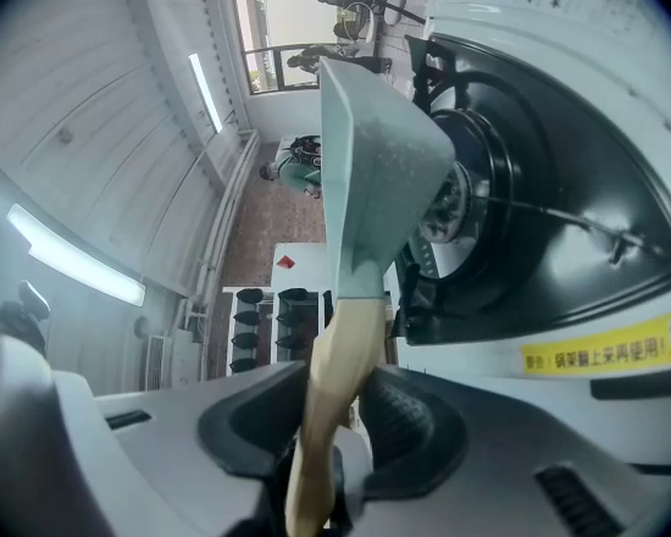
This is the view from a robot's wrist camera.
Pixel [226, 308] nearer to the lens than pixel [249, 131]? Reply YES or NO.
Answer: YES
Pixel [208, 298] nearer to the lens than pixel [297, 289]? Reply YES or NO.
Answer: NO
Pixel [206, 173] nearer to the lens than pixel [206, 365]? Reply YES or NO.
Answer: NO
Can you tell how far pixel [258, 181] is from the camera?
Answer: about 10.4 feet
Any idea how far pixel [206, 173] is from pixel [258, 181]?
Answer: about 3.2 feet
